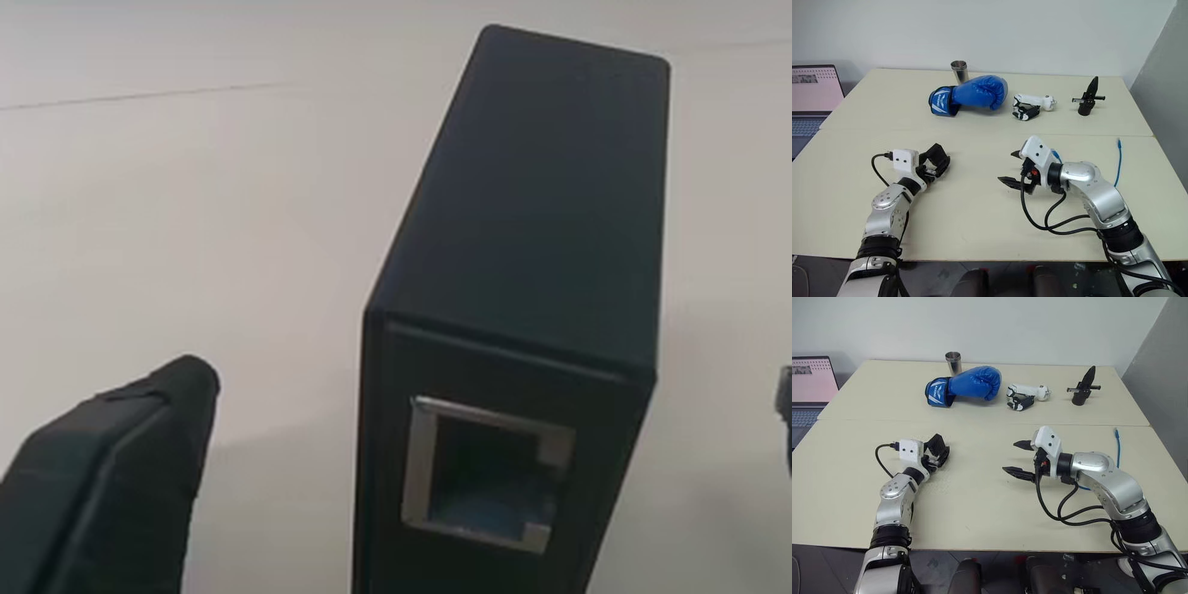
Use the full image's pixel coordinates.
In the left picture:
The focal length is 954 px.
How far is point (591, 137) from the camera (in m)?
0.094
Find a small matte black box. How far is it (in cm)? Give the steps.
Pixel: (517, 386)
Edges: (361, 356), (640, 423)
Apparent size = √((640 - 361)² + (423 - 356)²) = 287 px
Physical size ≈ 2.1 cm
Depth = focal length × physical size / apparent size = 954 × 2.1 / 287 = 7.0 cm
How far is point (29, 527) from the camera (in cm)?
6.5
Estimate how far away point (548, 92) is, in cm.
10.2
